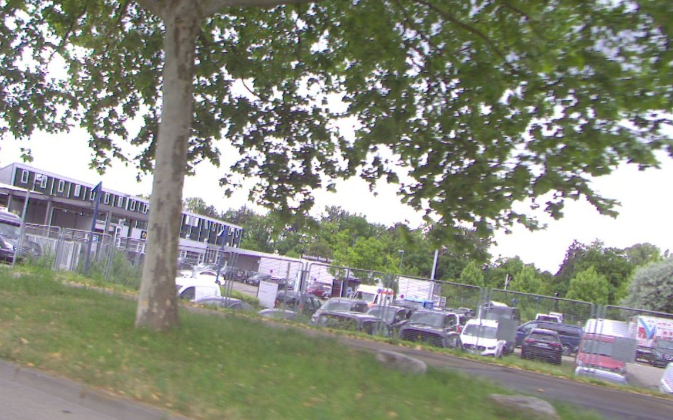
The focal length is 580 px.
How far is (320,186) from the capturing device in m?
11.9

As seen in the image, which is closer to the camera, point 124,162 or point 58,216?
point 124,162

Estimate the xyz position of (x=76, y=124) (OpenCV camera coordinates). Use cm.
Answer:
(-594, -190, 1296)

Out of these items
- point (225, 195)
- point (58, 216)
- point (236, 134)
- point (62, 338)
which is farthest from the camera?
point (58, 216)

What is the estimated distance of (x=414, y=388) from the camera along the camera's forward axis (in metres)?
7.30

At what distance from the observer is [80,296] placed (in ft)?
40.3

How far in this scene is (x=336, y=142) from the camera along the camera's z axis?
12.8m

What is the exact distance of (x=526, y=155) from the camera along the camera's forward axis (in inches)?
314

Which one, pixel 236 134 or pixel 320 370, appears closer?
pixel 320 370

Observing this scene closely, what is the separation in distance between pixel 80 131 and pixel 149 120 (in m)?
1.59

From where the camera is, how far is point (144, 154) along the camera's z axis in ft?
43.2

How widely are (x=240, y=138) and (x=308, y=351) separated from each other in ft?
16.1

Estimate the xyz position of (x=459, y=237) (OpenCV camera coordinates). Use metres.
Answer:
(2.06, 0.47, 10.12)

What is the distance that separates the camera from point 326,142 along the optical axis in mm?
11986

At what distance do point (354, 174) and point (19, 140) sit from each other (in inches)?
275

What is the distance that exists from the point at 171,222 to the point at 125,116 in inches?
211

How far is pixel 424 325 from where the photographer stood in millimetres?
14778

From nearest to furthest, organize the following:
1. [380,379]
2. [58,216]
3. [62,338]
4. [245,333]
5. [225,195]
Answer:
[62,338]
[380,379]
[245,333]
[225,195]
[58,216]

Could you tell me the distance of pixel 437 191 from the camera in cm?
1213

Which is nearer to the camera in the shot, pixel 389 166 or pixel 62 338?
pixel 62 338

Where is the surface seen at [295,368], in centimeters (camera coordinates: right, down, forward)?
(-53, 195, 725)

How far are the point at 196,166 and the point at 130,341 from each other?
5959mm

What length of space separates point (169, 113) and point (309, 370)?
403 cm
